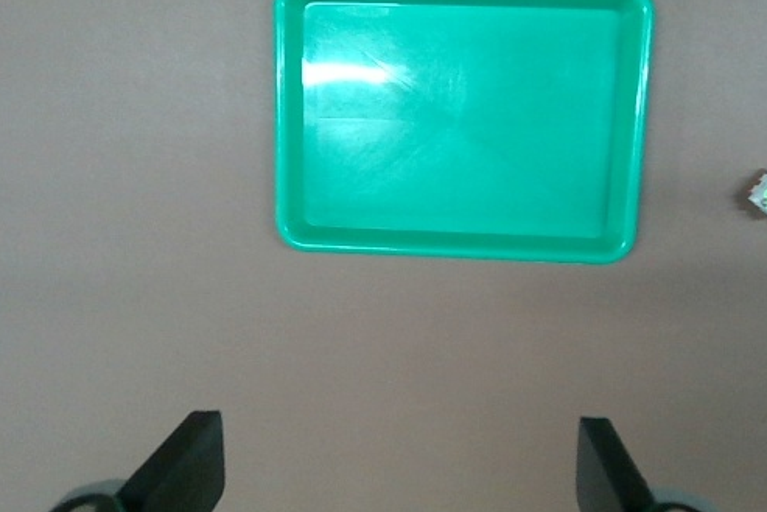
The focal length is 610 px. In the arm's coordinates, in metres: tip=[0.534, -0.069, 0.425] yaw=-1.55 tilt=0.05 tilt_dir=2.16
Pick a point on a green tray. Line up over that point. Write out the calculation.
Green tray: at (462, 115)
Spot straight below the gripper: (447, 238)
Offset right in the picture: about 0.015 m
Offset up in the picture: about 0.117 m
Picture right, in the arm's axes = (cos(yaw), sin(yaw)) = (cos(-1.55), sin(-1.55)) = (0.021, -1.000)
Picture up, in the arm's axes = (-sin(yaw), cos(yaw)) = (1.000, 0.021)
Move = offset right * picture right + offset up * picture up = 0.015 * (0.021, -1.000) + 0.117 * (1.000, 0.021) = (0.117, -0.013) m
New position = tip + move = (0.534, -0.069) + (0.117, -0.013) = (0.651, -0.082) m
Length of the move = sqrt(0.117^2 + (-0.013)^2) = 0.118 m
Lined up already (within 0.02 m)? 0.118 >= 0.02, so no
